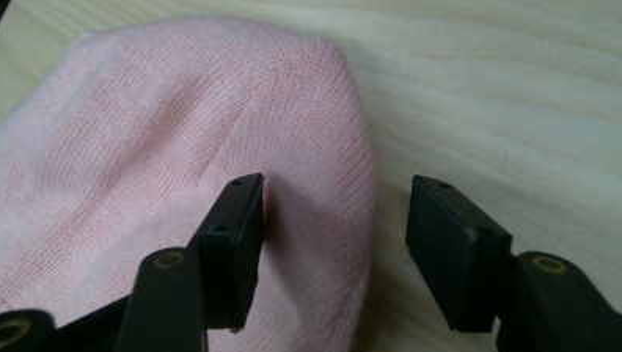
(1) Which object lies further away from the lens, the spot at pixel x=346, y=132 or the spot at pixel x=38, y=69?
Solution: The spot at pixel x=38, y=69.
(2) Find the distance between the spot at pixel x=519, y=222 and the camera.
Solution: 11.0 centimetres.
(3) depth check: the spot at pixel x=322, y=123 beyond the spot at pixel x=340, y=10? True or false?
Solution: False.
(4) What's the depth to the spot at pixel x=32, y=225?
Solution: 14.5 centimetres.
(5) What is the true 3D distance from the spot at pixel x=340, y=10 to the spot at pixel x=519, y=222?
Solution: 10.0 centimetres.
(6) I need to know if the spot at pixel x=531, y=205 is closer than 7.8 centimetres to the camera. True or false?
Solution: False.
